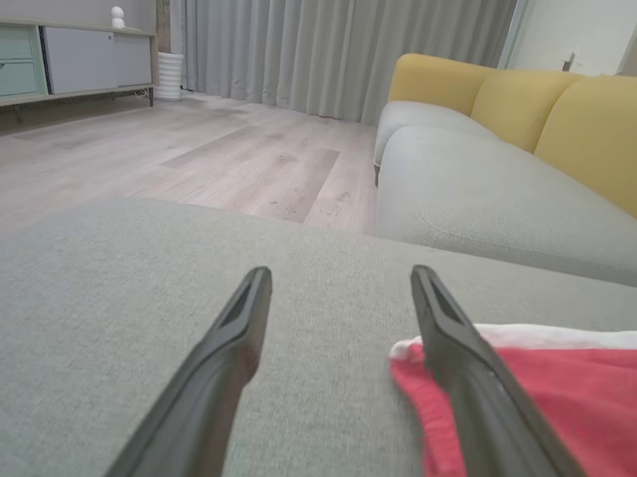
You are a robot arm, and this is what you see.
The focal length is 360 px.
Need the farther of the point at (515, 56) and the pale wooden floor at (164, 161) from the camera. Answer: The point at (515, 56), by depth.
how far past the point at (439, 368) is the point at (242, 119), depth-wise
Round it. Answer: The point at (242, 119) sits 2.7 m further back.
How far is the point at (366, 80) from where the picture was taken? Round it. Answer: That's 3.4 m.
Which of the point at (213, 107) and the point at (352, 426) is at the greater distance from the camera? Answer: Farther: the point at (213, 107)
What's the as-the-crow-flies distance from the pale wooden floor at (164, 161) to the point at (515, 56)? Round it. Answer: Estimated: 2.7 m.
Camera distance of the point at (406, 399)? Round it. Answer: It's roughly 0.2 m from the lens.
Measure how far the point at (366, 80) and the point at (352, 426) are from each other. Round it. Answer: ~3.6 m
